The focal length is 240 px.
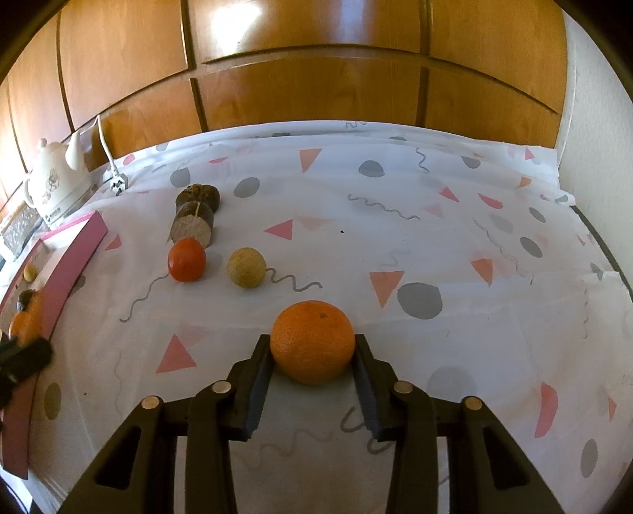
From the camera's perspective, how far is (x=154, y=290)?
15.2 cm

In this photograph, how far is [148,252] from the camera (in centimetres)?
18.2

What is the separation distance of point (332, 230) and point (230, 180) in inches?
5.67

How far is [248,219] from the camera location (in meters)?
0.206

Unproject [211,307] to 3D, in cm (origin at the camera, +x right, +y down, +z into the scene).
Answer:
(-6.2, 2.0, 14.3)

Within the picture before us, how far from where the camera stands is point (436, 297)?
140 mm

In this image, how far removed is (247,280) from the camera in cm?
14.5

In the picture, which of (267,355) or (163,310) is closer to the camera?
(267,355)

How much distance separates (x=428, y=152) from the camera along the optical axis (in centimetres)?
23.7

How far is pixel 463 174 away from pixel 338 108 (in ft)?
0.747

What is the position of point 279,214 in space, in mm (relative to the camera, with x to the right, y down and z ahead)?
(-27, -54, 208)

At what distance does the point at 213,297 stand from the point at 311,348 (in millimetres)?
84

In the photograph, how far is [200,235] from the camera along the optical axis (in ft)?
0.566

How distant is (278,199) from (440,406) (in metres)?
0.209

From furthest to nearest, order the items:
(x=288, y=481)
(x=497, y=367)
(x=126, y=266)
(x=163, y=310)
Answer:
(x=126, y=266), (x=163, y=310), (x=497, y=367), (x=288, y=481)

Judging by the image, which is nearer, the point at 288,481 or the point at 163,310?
the point at 288,481

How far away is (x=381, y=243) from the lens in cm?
17.6

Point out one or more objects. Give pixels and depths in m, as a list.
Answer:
- orange (312, 341): 0.096 m
